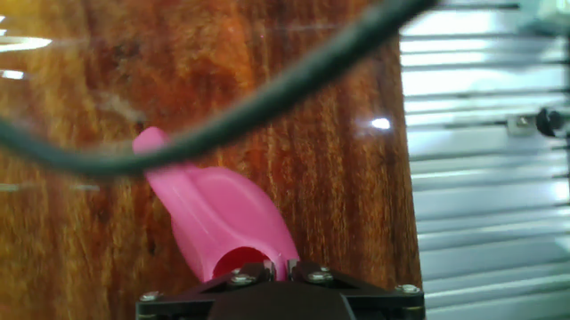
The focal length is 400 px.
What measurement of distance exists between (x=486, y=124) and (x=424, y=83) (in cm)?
10.3

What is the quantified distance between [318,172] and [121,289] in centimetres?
27.9

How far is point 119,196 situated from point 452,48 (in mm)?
466

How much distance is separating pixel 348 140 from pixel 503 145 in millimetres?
215

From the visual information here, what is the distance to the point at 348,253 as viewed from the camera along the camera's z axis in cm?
52.1

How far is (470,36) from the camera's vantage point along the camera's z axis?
21.23 inches

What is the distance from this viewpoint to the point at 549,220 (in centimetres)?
55.7

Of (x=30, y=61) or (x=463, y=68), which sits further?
(x=463, y=68)

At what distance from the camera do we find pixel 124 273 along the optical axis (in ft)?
1.601

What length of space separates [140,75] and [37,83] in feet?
0.383

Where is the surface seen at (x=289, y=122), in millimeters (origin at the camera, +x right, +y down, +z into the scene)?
(2, -43, 511)

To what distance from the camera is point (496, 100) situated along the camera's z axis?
0.545 metres

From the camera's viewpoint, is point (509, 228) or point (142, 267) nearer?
point (142, 267)

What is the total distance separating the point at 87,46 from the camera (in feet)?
1.579

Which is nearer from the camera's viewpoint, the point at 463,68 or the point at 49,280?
the point at 49,280

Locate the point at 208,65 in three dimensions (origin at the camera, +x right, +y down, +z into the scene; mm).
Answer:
(-98, -113, 498)

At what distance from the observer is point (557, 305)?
560 millimetres

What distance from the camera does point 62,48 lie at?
47.8 centimetres

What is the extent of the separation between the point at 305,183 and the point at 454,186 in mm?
202

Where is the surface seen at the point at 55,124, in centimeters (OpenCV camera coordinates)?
(-27.4, -3.7, 47.8)

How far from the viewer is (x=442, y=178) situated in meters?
0.536
